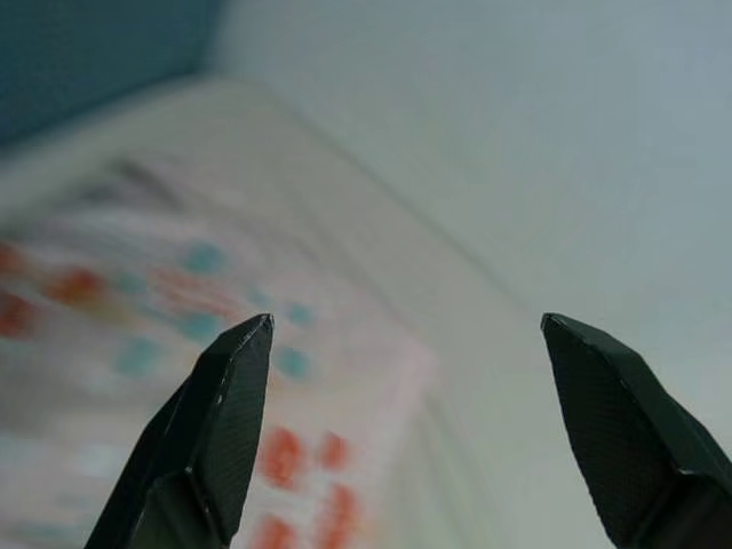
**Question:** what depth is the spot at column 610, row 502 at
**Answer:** It's about 8 cm away.

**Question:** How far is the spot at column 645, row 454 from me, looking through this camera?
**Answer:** Approximately 7 cm.

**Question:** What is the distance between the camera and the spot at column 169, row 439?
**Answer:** 7 cm, roughly.

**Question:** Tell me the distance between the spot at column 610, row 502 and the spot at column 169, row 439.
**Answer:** My estimate is 8 cm.

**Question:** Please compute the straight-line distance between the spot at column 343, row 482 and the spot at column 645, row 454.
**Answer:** approx 35 cm

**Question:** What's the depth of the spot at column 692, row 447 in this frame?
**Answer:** I'd estimate 7 cm.

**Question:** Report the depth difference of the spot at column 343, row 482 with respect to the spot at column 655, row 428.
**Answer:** The spot at column 343, row 482 is farther by 31 cm.

